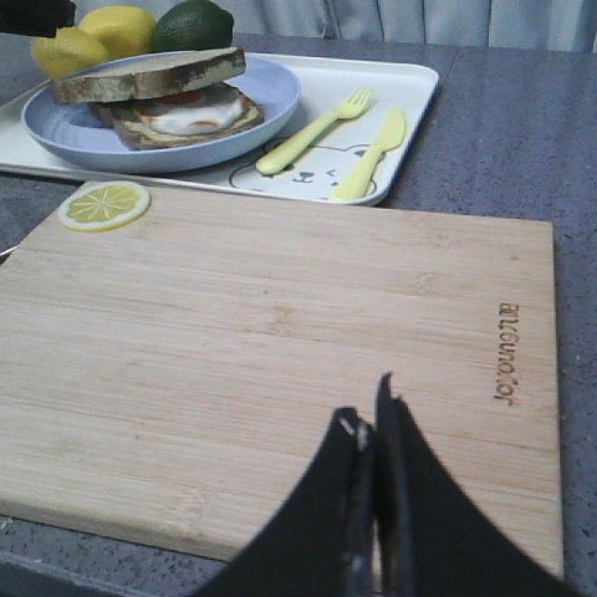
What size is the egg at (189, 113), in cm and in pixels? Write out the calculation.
Physical size ≈ 7.9 cm
Endpoints: (145, 124), (244, 101)
Size in the image = √((244 - 145)² + (124 - 101)²) = 102 px
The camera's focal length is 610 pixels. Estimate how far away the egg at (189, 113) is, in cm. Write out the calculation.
Distance = focal length · physical size / size in the image = 610 · 7.9 / 102 = 47.2 cm
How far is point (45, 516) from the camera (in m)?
0.250
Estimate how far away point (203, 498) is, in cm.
24.6
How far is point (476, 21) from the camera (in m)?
0.677
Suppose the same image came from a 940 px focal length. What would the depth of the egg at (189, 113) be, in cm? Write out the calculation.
Distance = focal length · physical size / size in the image = 940 · 7.9 / 102 = 72.8 cm
